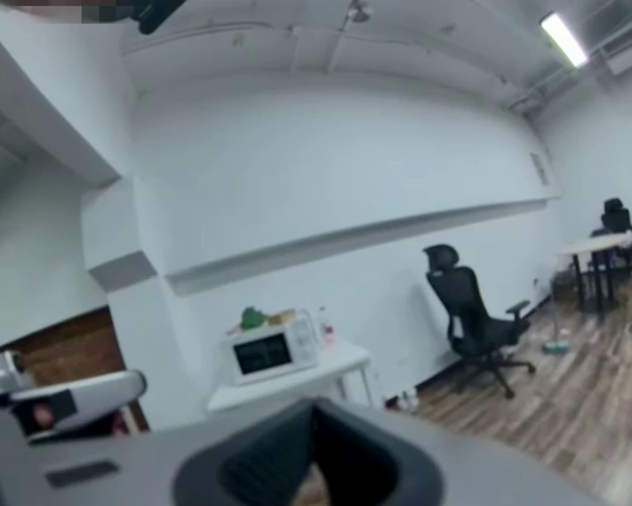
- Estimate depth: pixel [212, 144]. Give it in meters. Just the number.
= 1.484
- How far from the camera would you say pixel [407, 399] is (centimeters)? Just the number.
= 137.1
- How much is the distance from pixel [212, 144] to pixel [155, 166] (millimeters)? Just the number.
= 435
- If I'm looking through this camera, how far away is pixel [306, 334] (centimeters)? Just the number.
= 98.6
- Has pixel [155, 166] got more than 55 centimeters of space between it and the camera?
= yes
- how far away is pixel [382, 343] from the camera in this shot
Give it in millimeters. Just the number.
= 1595
